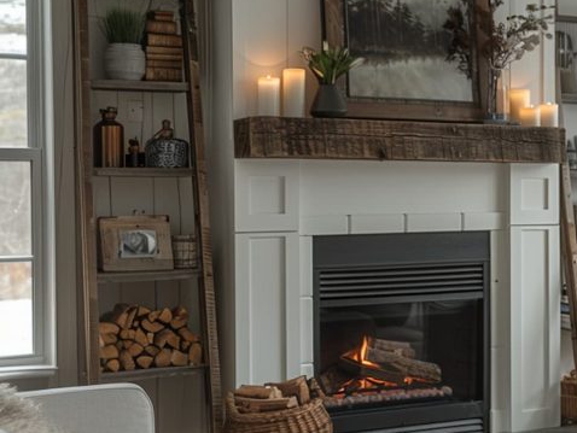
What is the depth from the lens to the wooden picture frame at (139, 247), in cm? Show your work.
Opposite edges: (97, 243), (172, 243)
Physical span across the view: about 30.5 cm
Span in pixels = 172 - 97 = 75 px
Focal length: about 1090 px
Distance = focal length * physical span / span in pixels = 1090 * 30.5 / 75 = 443.3 cm
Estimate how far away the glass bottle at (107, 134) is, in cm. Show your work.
Opposite edges: (109, 106), (108, 169)
Physical span across the view: about 25.7 cm
Span in pixels = sqrt((109 - 108)^2 + (169 - 106)^2) = 63 px
Distance = focal length * physical span / span in pixels = 1090 * 25.7 / 63 = 444.7 cm
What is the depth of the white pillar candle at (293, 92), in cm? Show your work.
Opposite edges: (293, 67), (293, 117)
Physical span across the view: about 20.0 cm
Span in pixels = 117 - 67 = 50 px
Distance = focal length * physical span / span in pixels = 1090 * 20.0 / 50 = 436.0 cm
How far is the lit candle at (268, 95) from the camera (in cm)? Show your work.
Opposite edges: (268, 74), (268, 116)
Physical span across the view: about 16.8 cm
Span in pixels = 116 - 74 = 42 px
Distance = focal length * physical span / span in pixels = 1090 * 16.8 / 42 = 436.0 cm
